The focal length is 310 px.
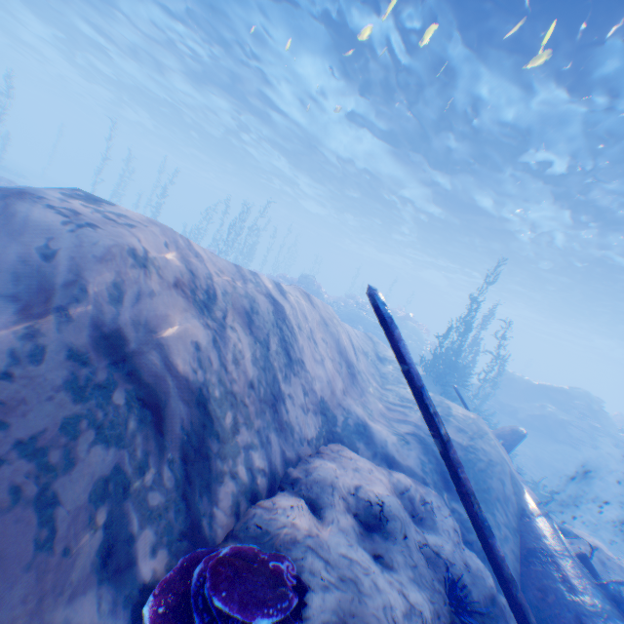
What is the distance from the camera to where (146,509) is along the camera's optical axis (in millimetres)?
2904

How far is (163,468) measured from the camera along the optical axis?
311 cm

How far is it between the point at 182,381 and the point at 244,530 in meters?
1.89

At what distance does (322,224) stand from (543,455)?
46337 millimetres

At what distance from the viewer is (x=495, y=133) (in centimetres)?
1357

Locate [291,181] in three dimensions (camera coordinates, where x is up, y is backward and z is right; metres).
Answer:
(15.58, -37.34, -2.51)

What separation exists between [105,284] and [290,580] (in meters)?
3.35

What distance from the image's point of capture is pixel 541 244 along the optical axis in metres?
22.1

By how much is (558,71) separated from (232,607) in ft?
48.4

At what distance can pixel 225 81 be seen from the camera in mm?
20500

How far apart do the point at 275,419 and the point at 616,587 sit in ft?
21.4

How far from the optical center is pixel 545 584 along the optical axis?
5480 millimetres

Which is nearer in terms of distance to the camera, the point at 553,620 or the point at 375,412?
the point at 553,620

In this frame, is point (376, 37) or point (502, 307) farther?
point (502, 307)

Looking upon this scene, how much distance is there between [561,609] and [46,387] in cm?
785

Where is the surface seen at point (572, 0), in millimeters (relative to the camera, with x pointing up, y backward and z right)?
(7816, -7828, 6544)

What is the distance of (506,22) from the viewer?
9.05m

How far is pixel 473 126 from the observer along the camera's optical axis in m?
13.8

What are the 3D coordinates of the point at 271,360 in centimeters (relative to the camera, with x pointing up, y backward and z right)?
(-82, -531, -69)

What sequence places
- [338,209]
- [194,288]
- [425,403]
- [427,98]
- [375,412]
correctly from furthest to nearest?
1. [338,209]
2. [427,98]
3. [375,412]
4. [194,288]
5. [425,403]

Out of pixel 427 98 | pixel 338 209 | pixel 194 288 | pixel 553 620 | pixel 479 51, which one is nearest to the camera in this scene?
pixel 194 288

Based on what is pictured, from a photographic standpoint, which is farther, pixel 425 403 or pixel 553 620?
pixel 553 620

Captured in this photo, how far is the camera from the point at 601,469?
1742cm
